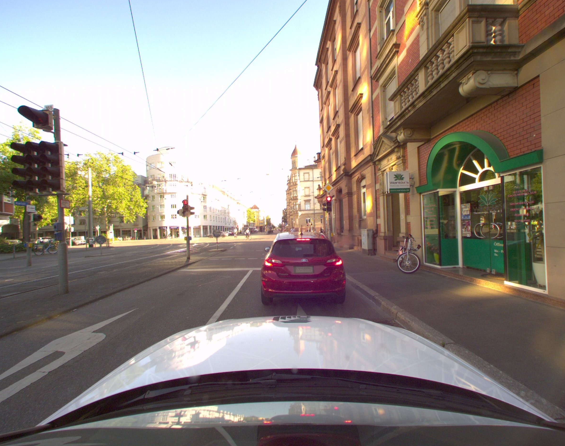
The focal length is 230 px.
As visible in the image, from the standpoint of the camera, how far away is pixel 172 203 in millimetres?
63585

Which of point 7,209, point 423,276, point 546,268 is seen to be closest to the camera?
point 546,268

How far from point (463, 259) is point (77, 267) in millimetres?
14848

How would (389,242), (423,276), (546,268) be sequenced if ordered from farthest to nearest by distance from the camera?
(389,242), (423,276), (546,268)

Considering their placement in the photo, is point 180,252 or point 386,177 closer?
point 386,177

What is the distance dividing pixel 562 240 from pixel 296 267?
4310 millimetres

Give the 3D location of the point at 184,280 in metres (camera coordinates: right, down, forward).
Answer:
(-3.01, 1.74, 7.13)

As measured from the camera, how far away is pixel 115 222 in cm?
7031

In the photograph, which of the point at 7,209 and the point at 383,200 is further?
the point at 7,209

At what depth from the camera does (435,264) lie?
689 cm

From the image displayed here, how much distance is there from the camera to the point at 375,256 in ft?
34.9

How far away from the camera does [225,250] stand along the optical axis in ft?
55.8

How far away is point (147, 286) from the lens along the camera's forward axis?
6.45 meters

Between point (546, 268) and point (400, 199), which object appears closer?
point (546, 268)

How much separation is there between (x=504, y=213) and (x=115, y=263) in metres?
14.6

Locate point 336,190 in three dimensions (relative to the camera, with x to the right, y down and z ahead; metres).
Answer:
(4.04, -2.42, 17.29)

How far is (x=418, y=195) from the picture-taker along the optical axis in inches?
289

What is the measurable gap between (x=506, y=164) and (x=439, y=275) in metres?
3.11

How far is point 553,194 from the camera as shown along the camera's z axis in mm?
3700

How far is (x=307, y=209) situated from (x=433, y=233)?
183 feet

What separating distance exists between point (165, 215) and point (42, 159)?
6388 cm

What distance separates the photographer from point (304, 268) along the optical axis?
4278 millimetres

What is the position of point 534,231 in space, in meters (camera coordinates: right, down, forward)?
(4.74, 0.16, 4.22)
